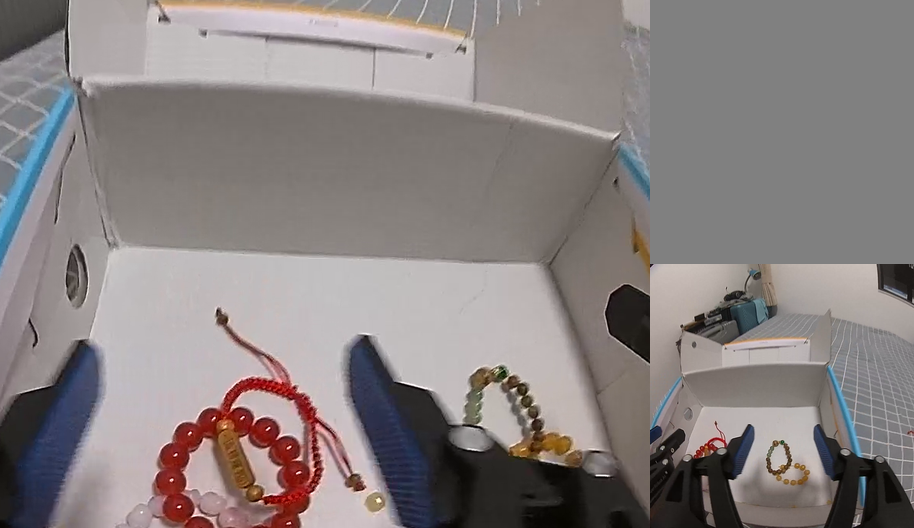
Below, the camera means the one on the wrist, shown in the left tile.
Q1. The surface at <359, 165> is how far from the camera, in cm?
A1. 26.0 cm

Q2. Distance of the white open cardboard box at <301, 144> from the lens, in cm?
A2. 24.5 cm

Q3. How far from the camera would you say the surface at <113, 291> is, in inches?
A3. 10.3 in

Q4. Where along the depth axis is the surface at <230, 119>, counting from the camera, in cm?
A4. 22.8 cm

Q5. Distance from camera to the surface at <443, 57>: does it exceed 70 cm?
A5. no

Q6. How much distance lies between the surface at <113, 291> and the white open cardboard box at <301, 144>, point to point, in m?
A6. 0.141 m

